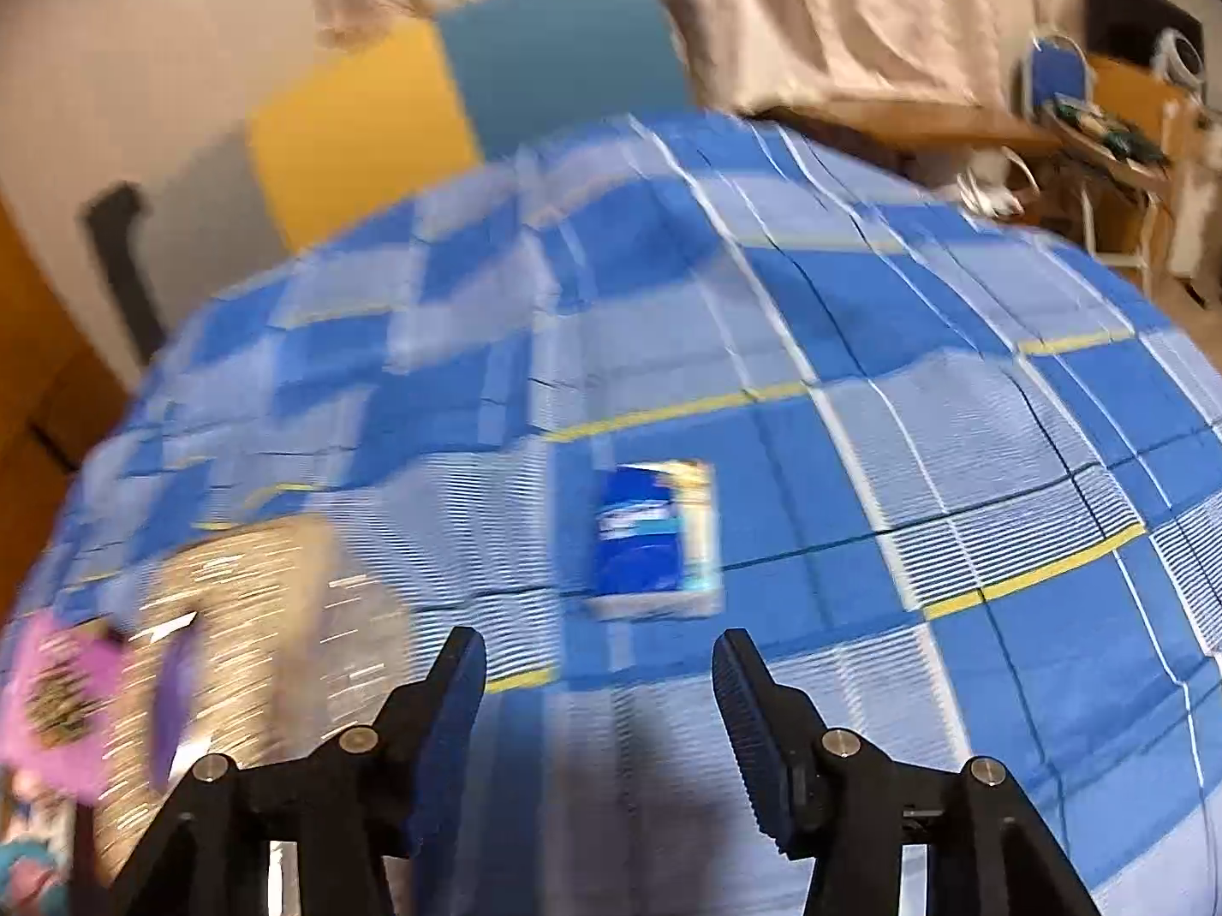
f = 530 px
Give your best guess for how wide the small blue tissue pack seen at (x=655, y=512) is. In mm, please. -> Best guess: 54 millimetres.
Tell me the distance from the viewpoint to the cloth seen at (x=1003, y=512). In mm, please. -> It's roughly 214 millimetres from the lens.
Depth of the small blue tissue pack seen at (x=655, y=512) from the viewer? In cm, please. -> Somewhere near 24.2 centimetres.
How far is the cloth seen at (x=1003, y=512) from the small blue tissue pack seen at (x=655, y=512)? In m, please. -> I get 0.186 metres.
